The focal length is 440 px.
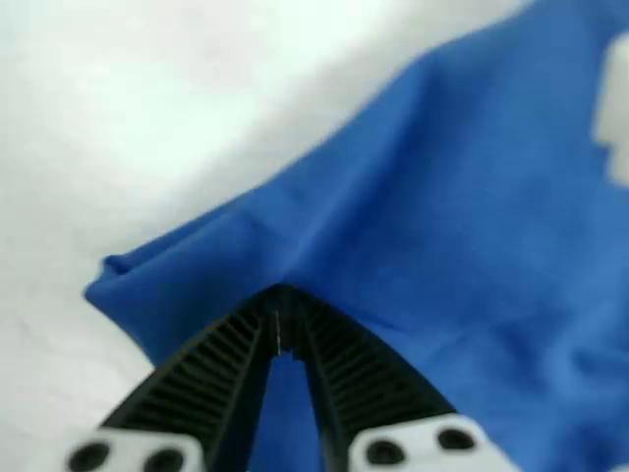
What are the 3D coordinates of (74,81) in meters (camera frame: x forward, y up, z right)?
(0.134, 0.046, -0.072)

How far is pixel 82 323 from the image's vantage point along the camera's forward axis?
6.37 inches

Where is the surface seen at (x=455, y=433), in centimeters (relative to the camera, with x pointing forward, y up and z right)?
(7.9, -3.5, 2.5)

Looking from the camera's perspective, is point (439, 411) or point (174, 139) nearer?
point (439, 411)

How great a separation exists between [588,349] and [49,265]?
7.26 inches

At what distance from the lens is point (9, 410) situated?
0.580 feet

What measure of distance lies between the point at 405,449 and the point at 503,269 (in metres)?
0.08

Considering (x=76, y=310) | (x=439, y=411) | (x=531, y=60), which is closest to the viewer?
(x=439, y=411)

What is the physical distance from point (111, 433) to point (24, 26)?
4.69 inches

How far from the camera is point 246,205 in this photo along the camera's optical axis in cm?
13.8

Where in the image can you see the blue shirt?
(463, 246)

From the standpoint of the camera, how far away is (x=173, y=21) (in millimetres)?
128

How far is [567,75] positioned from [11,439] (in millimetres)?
243

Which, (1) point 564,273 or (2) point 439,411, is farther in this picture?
(1) point 564,273

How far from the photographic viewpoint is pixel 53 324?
0.16 meters

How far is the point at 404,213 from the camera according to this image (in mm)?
140

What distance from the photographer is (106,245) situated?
15.2cm

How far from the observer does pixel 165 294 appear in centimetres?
14.2
